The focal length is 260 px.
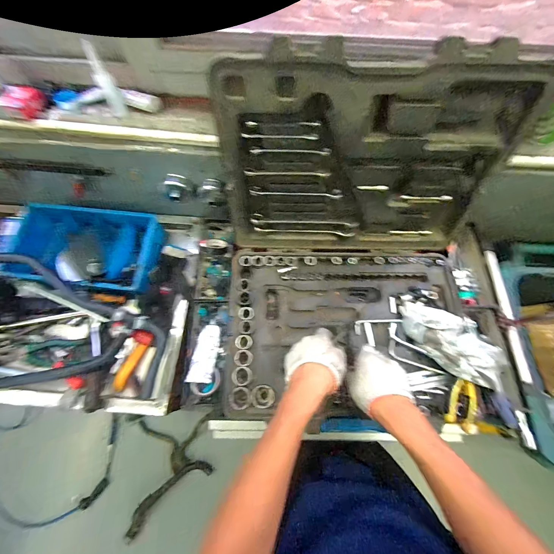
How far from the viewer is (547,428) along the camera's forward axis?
1.914ft

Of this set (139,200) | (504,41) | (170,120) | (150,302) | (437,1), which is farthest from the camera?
(437,1)

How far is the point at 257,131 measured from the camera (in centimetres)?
43.3

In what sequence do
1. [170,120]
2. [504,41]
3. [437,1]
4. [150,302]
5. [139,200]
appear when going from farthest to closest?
[437,1], [139,200], [150,302], [170,120], [504,41]

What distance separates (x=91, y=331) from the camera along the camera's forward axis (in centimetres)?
62.2

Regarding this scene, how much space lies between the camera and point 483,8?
3.604 feet

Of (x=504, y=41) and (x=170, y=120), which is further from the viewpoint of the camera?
(x=170, y=120)

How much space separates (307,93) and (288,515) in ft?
2.019

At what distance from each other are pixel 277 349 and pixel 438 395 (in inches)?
12.80

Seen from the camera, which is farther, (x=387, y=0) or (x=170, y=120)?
(x=387, y=0)

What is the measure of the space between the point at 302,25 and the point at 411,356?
4.515 feet

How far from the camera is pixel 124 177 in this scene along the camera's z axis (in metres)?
0.634

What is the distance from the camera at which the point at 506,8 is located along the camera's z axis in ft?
3.550

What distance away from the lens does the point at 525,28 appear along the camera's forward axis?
3.622 feet

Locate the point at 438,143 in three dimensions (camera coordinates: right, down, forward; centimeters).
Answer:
(27.4, -22.7, 44.3)

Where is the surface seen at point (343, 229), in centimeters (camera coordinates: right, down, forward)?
(14.7, -10.6, 57.6)

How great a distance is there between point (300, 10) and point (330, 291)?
125.5cm

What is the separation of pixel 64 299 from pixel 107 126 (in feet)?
1.361

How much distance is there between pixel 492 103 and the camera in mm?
403

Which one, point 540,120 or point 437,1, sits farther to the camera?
point 437,1

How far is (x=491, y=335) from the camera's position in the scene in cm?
58.2

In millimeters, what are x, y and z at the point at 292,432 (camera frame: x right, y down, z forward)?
(23, 226, 379)

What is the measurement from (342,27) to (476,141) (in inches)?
43.39
